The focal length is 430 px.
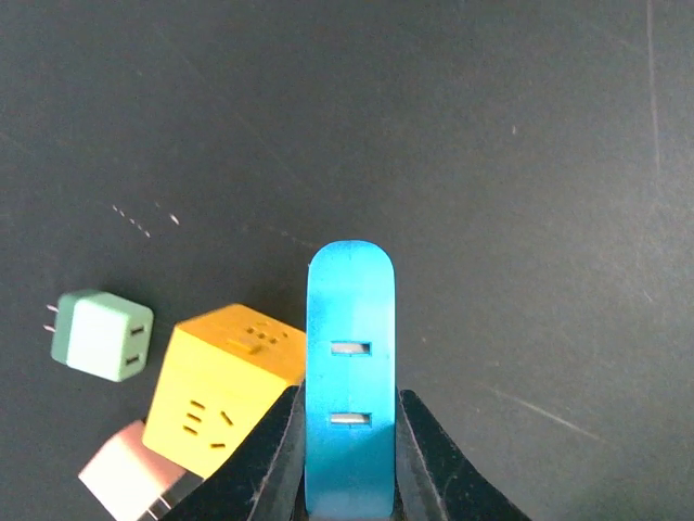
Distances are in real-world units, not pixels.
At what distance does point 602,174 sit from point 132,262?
0.254 metres

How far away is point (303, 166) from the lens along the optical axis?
223 millimetres

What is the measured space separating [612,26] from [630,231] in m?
0.090

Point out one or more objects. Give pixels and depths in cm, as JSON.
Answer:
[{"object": "blue plug", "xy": [349, 327], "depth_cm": 7.8}, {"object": "green adapter", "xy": [103, 335], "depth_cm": 23.1}, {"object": "yellow cube socket", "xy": [218, 392], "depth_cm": 17.8}, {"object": "pink block", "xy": [128, 478], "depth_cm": 23.7}]

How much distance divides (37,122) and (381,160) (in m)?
0.217

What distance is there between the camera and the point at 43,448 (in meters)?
0.283

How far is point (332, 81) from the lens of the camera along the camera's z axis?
0.215m

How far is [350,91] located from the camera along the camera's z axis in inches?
8.40

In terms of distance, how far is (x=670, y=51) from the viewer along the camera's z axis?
0.180m

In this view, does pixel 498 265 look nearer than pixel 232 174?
Yes

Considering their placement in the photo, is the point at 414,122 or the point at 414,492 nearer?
the point at 414,492

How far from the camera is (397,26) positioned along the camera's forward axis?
20.5 cm

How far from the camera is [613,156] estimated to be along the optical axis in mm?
188

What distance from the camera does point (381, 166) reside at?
0.213 meters

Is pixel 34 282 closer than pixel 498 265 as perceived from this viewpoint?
No

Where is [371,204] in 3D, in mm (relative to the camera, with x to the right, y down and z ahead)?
(12, -30, 216)

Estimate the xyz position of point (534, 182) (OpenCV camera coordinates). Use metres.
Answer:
(0.087, -0.038, 0.197)

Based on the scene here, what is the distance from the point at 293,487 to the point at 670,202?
19.7cm
